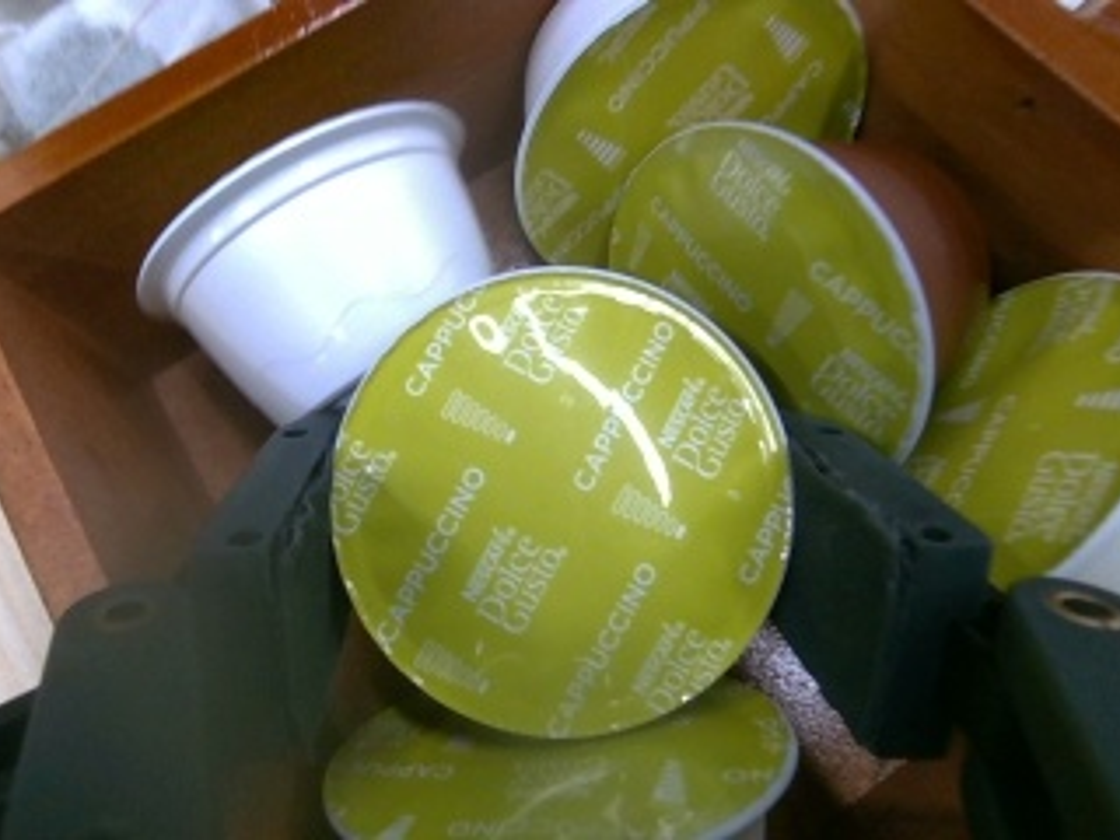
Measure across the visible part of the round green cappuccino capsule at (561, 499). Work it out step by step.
Actual span ≈ 4.8 cm
Opposite edges: (561, 271), (561, 736)
Span in pixels = 736 - 271 = 465 px
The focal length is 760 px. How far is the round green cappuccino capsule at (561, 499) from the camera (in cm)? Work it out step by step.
Depth = focal length · actual span / span in pixels = 760 · 4.8 / 465 = 7.8 cm
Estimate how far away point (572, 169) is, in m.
0.110
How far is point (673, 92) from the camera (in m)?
0.105
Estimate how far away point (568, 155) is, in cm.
10.9
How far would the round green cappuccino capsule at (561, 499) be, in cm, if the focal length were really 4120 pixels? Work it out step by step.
Depth = focal length · actual span / span in pixels = 4120 · 4.8 / 465 = 42.5 cm
